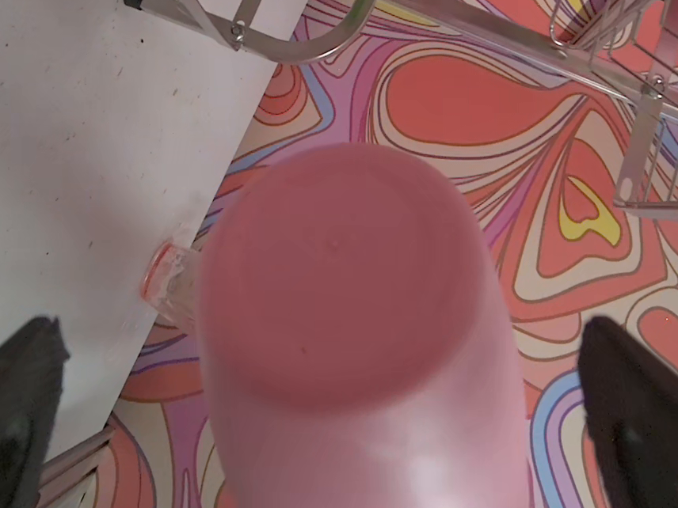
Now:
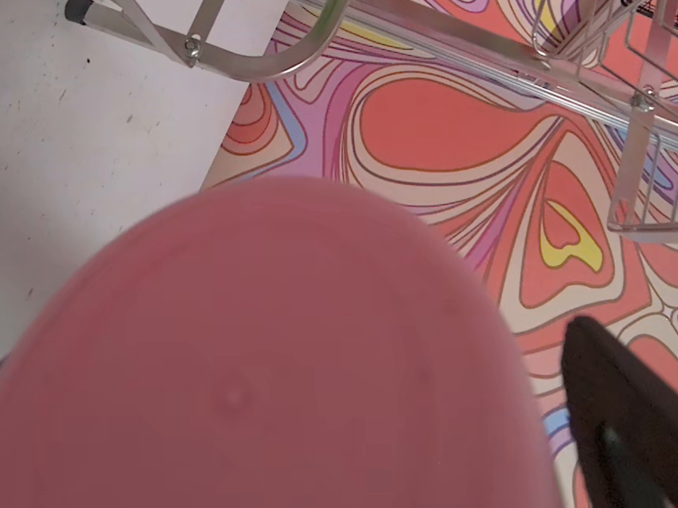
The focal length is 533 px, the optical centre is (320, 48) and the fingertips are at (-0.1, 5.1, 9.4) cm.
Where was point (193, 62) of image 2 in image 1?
[238, 45]
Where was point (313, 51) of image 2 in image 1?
[345, 37]
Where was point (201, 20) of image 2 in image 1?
[245, 8]
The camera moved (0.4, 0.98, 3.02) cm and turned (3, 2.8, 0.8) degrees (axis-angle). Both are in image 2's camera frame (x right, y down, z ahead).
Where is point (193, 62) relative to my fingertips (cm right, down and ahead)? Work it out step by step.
In image 1: (238, 45)
Lens distortion: small
Corrected for the turn = (238, 45) rotated by (-3, -2.8, -0.8) degrees = (211, 74)
Parallax in x = 211 − 193 = 18 px
Pixels from centre = 211 − 320 = -109 px
Depth = (focal length × move right − pixels from centre × move ahead) / parallax = (533 × 0.4 − (-109) × 3.02) / 18 = (213.2 − (-329.18)) / 18 = 542.38 / 18 = 30.1 cm
Right of the camera = (x − centre x) × depth / focal length = (193 − 320) × 30.1 / 533 = -7.2 cm
Down from the camera = (y − centre y) × depth / focal length = (62 − 48) × 30.1 / 533 = 0.8 cm
From the fingertips = (right, down, depth) − fingertips = (-7.2, 0.8, 30.1) − (-0.1, 5.1, 9.4) = (-7.1, -4.3, 20.7) cm
Between the fingers? no
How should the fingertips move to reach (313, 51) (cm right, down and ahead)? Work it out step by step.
In image 1: (345, 37)
Lens distortion: small, but non-square pixels can throw off triangulation
Depth ≈ 30.1 cm
Right of the camera = (x − centre x) × depth / focal length = (313 − 320) × 30.1 / 533 = -0.4 cm
Down from the camera = (y − centre y) × depth / focal length = (51 − 48) × 30.1 / 533 = 0.2 cm
From the fingertips = (right, down, depth) − fingertips = (-0.4, 0.2, 30.1) − (-0.1, 5.1, 9.4) = (-0.3, -4.9, 20.7) cm
Between the fingers? no
